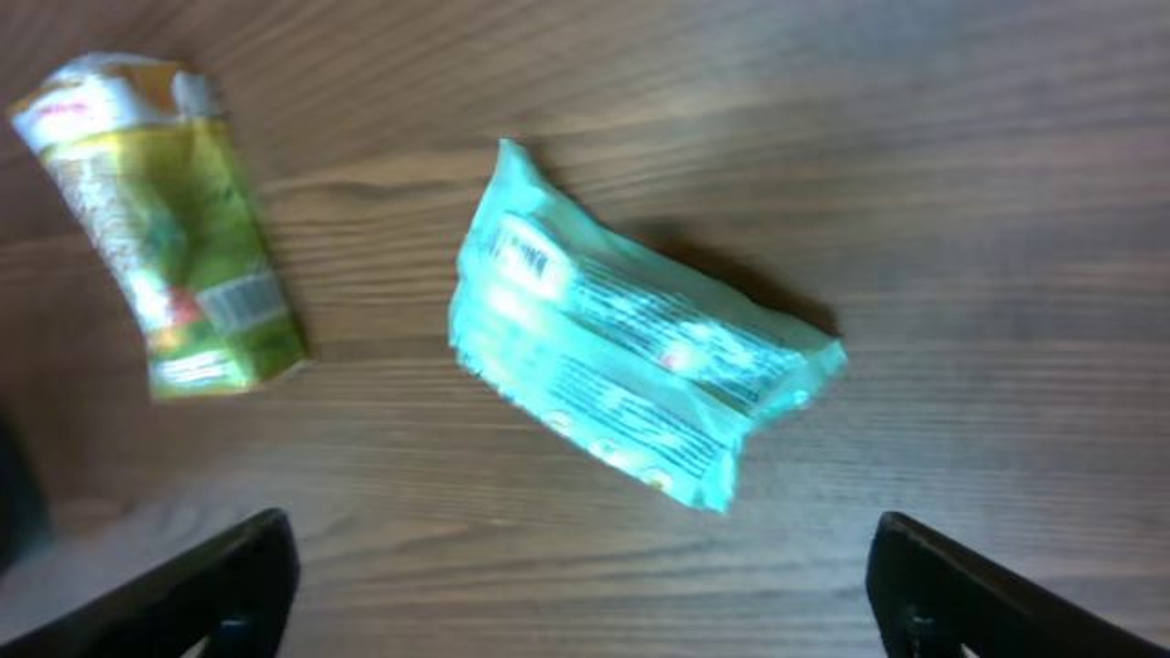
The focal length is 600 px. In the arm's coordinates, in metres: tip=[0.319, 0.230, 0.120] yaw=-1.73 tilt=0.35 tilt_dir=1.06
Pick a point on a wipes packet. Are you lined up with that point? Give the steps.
Wipes packet: at (119, 121)
Where the gripper would land: (678, 357)
Gap right in the image ≈ -0.206 m
Gap up in the image ≈ 0.066 m
Image right, in the arm's axes = (cos(yaw), sin(yaw)) = (cos(-1.73), sin(-1.73)) = (-0.159, -0.987)
Image up, in the arm's axes = (-sin(yaw), cos(yaw)) = (0.987, -0.159)
Move = gap right * image right + gap up * image up = -0.206 * (-0.159, -0.987) + 0.066 * (0.987, -0.159) = (0.098, 0.193) m
Goal = tip + move = (0.319, 0.230) + (0.098, 0.193) = (0.417, 0.423) m
Distance to move = sqrt(0.098^2 + 0.193^2) = 0.216 m
Lined up (within 0.02 m)? 0.216 >= 0.02, so no
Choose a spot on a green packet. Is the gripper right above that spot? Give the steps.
Green packet: at (618, 344)
Where the gripper would land: (678, 357)
Gap right in the image ≈ -0.018 m
Gap up in the image ≈ 0.002 m
Image right, in the arm's axes = (cos(yaw), sin(yaw)) = (cos(-1.73), sin(-1.73)) = (-0.159, -0.987)
Image up, in the arm's axes = (-sin(yaw), cos(yaw)) = (0.987, -0.159)
Move = gap right * image right + gap up * image up = -0.018 * (-0.159, -0.987) + 0.002 * (0.987, -0.159) = (0.005, 0.017) m
Goal = tip + move = (0.319, 0.230) + (0.005, 0.017) = (0.324, 0.247) m
Distance to move = sqrt(0.005^2 + 0.017^2) = 0.018 m
Lined up (within 0.02 m)? 0.018 < 0.02, so yes
